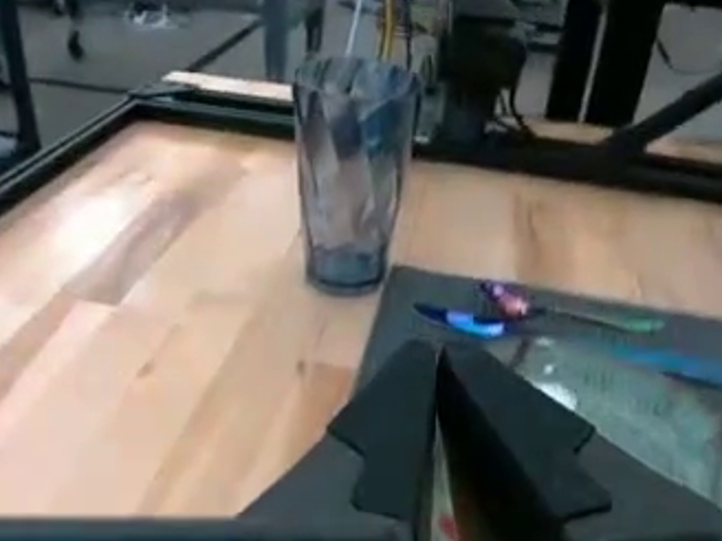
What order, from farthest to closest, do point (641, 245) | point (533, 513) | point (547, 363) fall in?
point (641, 245)
point (547, 363)
point (533, 513)

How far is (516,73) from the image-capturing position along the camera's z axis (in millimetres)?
692

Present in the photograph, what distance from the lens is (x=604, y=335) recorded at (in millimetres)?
516

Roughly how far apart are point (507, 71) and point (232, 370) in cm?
41.4

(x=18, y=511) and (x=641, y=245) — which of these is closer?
(x=18, y=511)

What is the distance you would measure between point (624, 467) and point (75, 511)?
1.154 feet

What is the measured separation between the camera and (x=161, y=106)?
0.83 metres

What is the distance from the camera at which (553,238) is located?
63.8 centimetres

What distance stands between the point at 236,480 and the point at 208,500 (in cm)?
1.9

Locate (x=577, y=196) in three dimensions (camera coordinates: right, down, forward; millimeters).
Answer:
(220, -75, 716)

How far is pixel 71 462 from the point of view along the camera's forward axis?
15.15 inches

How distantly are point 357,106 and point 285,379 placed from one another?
0.18m

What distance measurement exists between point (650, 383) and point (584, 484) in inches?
17.63

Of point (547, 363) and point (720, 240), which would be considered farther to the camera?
point (720, 240)

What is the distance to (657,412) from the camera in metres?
0.45

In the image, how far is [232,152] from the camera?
2.463 feet

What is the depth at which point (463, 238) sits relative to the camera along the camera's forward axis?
2.054 feet

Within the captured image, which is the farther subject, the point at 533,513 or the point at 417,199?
the point at 417,199

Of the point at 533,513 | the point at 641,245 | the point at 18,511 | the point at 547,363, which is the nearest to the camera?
the point at 533,513

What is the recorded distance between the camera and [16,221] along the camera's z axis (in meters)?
0.60

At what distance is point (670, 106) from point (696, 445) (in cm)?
40.0

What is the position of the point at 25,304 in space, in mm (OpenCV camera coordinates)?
(-233, 23, 498)

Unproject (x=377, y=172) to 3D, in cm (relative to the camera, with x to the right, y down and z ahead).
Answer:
(1.2, -6.9, 49.7)
